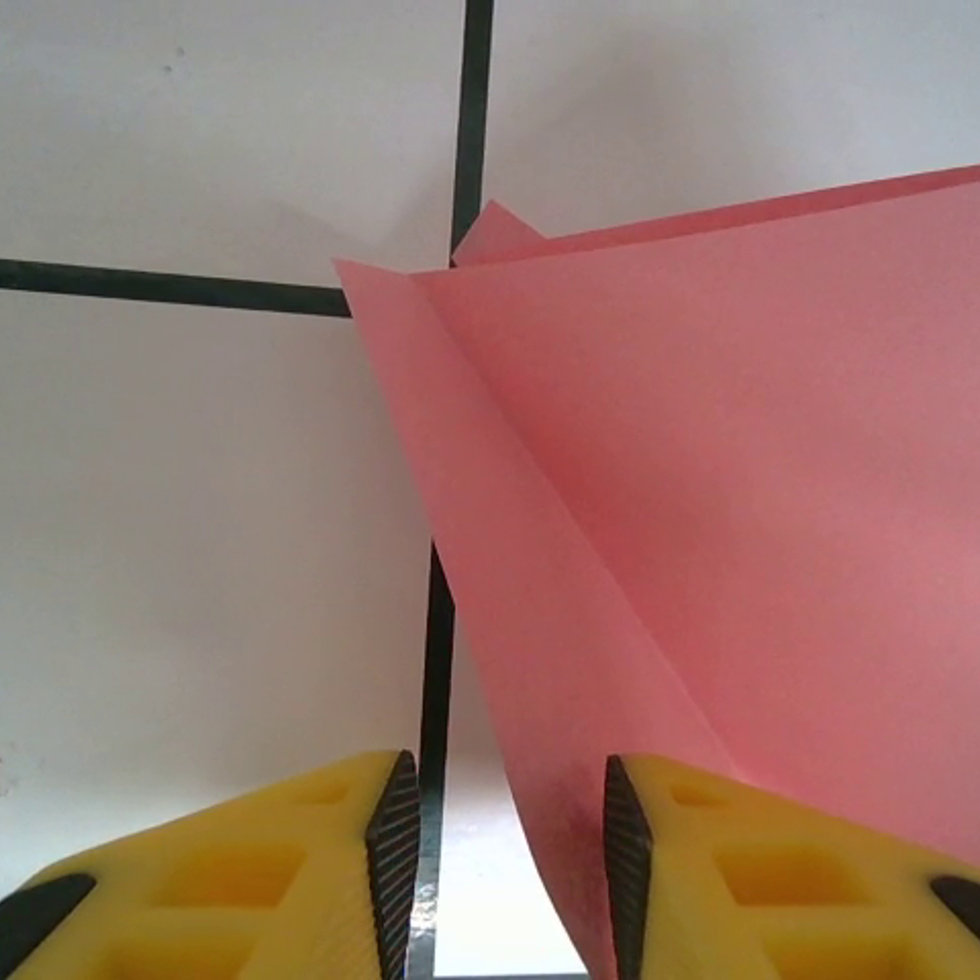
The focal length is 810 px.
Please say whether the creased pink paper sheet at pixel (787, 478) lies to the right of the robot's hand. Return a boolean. True
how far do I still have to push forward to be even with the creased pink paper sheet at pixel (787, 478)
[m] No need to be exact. 0.04
